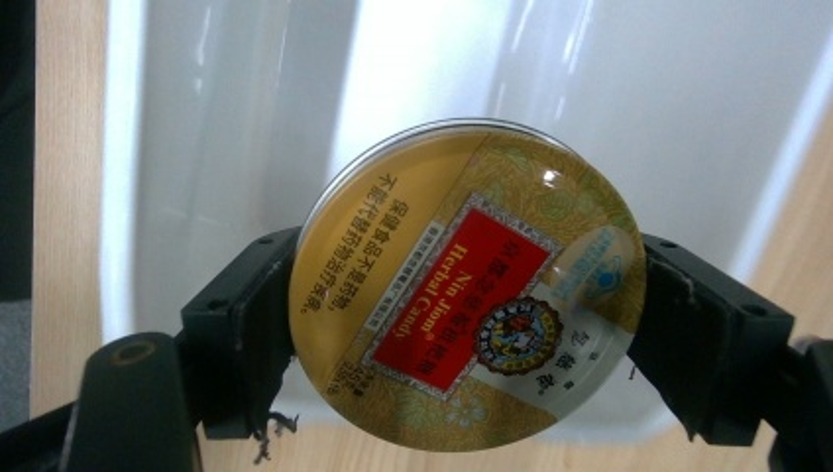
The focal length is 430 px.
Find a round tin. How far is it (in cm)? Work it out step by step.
Pixel: (466, 290)
Endpoints: (291, 285), (643, 285)
Size in pixels = 643 - 291 = 352 px
Physical size ≈ 6.6 cm
Depth = focal length * physical size / size in pixels = 430 * 6.6 / 352 = 8.1 cm
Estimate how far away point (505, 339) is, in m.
0.082
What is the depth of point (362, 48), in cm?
21.0
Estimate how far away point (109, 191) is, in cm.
21.0
